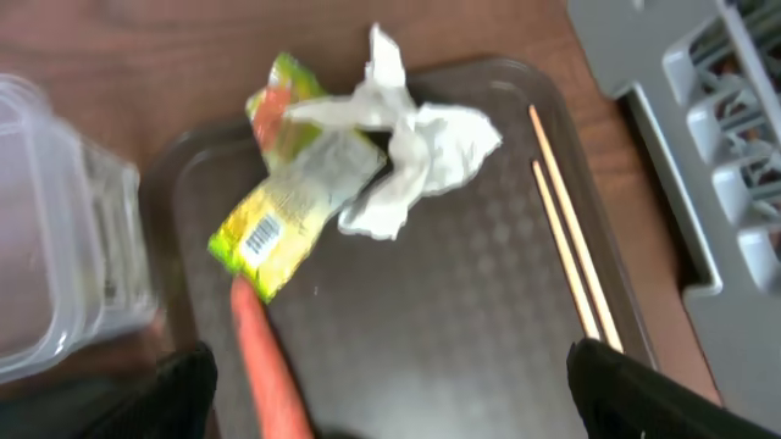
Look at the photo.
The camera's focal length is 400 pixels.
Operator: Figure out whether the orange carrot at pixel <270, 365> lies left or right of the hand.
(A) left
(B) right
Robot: A
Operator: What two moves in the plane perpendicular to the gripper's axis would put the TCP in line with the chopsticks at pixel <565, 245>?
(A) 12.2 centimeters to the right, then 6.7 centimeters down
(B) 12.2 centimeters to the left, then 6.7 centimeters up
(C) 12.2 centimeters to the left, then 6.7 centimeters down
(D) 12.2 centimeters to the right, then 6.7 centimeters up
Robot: A
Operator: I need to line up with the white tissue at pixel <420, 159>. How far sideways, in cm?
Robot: 1.5 centimeters to the right
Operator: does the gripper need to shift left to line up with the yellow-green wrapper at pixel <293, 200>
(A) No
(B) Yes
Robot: B
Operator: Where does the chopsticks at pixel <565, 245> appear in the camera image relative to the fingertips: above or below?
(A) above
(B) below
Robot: A
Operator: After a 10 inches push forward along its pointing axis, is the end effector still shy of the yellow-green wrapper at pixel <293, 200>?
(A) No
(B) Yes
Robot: A
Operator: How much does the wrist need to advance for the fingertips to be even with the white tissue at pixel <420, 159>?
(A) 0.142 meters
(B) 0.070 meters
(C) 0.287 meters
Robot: A
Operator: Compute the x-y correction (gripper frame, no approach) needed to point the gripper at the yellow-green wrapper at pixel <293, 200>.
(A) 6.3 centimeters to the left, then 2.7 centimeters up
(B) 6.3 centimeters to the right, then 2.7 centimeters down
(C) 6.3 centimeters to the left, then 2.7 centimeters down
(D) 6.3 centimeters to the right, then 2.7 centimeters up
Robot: C
